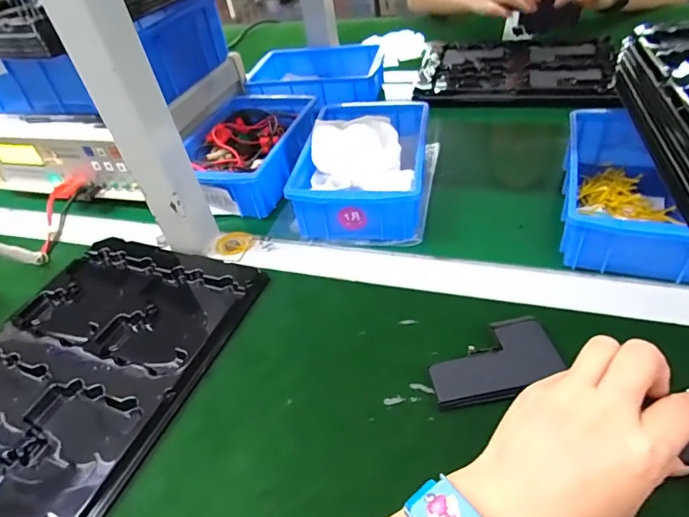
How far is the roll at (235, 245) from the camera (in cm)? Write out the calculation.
Opposite edges: (214, 247), (255, 239)
True span ~ 4.5 cm
Span in pixels = sqrt((255 - 214)**2 + (247 - 239)**2) = 42 px
Focal length ~ 470 px
Depth = focal length * true span / span in pixels = 470 * 4.5 / 42 = 50.4 cm
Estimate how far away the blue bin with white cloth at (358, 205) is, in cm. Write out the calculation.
Opposite edges: (285, 186), (423, 186)
True span ~ 15.6 cm
Span in pixels = 423 - 285 = 138 px
Depth = focal length * true span / span in pixels = 470 * 15.6 / 138 = 53.1 cm
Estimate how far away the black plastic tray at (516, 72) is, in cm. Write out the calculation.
Opposite edges: (419, 79), (614, 72)
True span ~ 30.7 cm
Span in pixels = sqrt((614 - 419)**2 + (79 - 72)**2) = 195 px
Depth = focal length * true span / span in pixels = 470 * 30.7 / 195 = 74.0 cm
